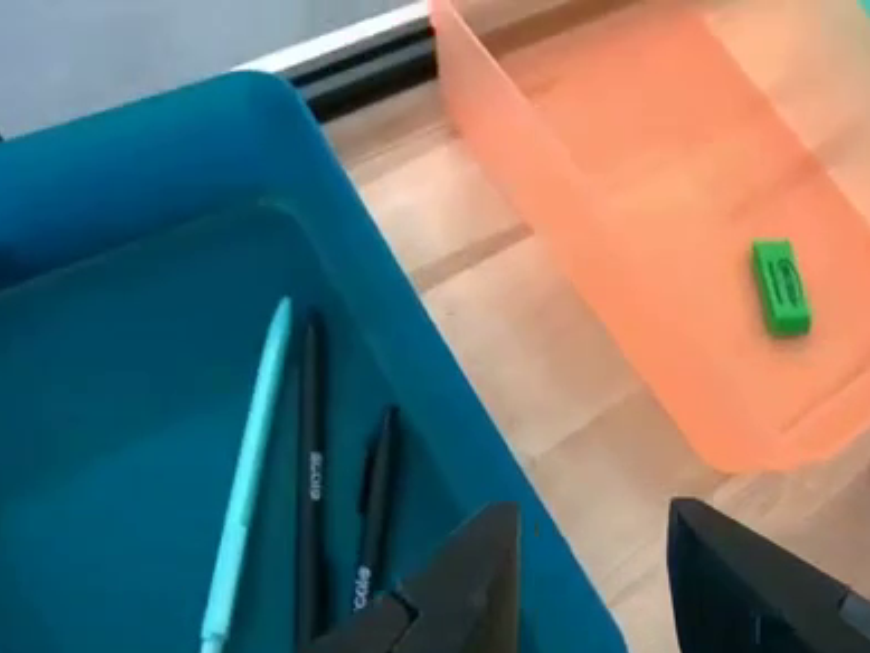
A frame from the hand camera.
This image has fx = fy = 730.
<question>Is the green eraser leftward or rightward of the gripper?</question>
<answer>Right, I think.</answer>
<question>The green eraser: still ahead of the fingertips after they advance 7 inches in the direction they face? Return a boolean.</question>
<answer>true</answer>
